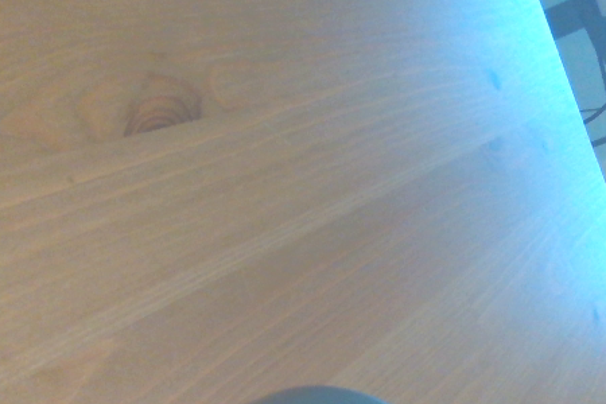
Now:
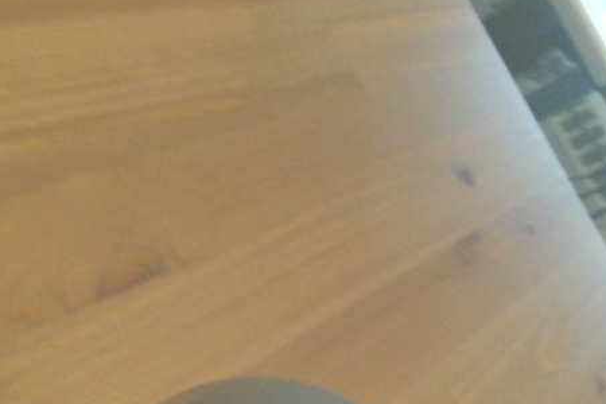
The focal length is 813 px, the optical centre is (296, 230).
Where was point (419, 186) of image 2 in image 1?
[452, 79]
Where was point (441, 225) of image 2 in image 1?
[469, 125]
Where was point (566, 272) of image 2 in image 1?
[571, 196]
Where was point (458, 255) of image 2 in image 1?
[483, 159]
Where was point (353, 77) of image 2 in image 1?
out of view
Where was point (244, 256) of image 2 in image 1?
[288, 116]
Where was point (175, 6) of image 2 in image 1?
out of view
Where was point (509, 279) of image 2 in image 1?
[525, 194]
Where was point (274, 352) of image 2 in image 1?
[313, 228]
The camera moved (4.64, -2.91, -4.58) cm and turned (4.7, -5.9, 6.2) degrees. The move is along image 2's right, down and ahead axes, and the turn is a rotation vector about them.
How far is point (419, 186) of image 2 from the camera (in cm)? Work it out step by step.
Same point in image 1: (452, 79)
Lens distortion: small
With the camera's turn undone = (452, 79) rotated by (-4.7, 5.9, -6.2) degrees = (524, 124)
Shift in x = 524 − 419 = 105 px
Pixels from centre = 524 − 296 = 228 px
Depth = (focal length × move right − pixels from centre × move ahead) / shift = (813 × 4.64 − 228 × (-4.58)) / 105 = (3772.32 − (-1044.24)) / 105 = 4816.56 / 105 = 45.9 cm
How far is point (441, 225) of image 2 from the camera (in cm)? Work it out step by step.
Same point in image 1: (469, 125)
Lens distortion: small
With the camera's turn undone = (469, 125) rotated by (-4.7, 5.9, -6.2) degrees = (548, 167)
Shift in x = 548 − 441 = 107 px
Pixels from centre = 548 − 296 = 252 px
Depth = (focal length × move right − pixels from centre × move ahead) / shift = (813 × 4.64 − 252 × (-4.58)) / 107 = (3772.32 − (-1154.16)) / 107 = 4926.48 / 107 = 46.0 cm
